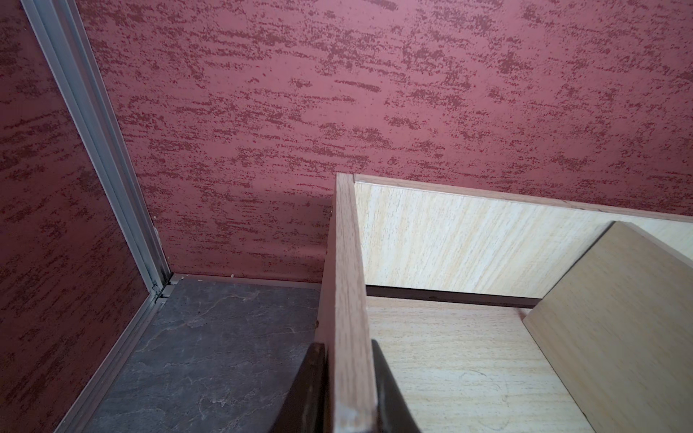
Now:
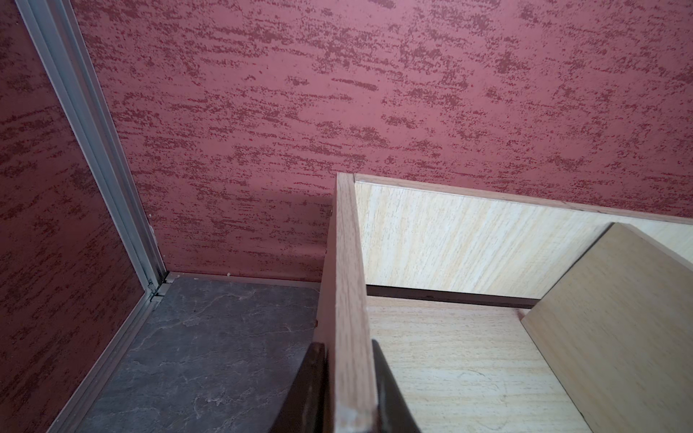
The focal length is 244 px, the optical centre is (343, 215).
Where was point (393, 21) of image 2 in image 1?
[396, 22]
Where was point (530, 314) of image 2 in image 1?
[532, 313]
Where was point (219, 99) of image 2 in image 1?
[223, 102]
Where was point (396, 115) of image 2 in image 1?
[399, 116]
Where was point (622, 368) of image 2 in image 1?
[630, 368]
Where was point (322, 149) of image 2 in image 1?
[325, 150]
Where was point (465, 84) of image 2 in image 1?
[467, 85]
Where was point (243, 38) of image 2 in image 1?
[247, 41]
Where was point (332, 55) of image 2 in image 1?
[335, 57]
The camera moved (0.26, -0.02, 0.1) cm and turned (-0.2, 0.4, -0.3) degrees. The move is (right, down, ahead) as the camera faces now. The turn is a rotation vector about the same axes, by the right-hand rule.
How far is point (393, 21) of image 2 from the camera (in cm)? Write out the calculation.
In image 1: (396, 22)
Lens distortion: small, but non-square pixels can throw off triangulation
Estimated depth ≈ 30.2 cm
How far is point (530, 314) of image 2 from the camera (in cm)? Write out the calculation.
In image 1: (532, 313)
Lens distortion: small
Without the rotation = (532, 313) rotated by (0.2, -0.4, 0.3) degrees = (529, 312)
Disparity in y = 312 - 314 = -2 px, too small to triangulate
Estimated depth ≈ 21.7 cm
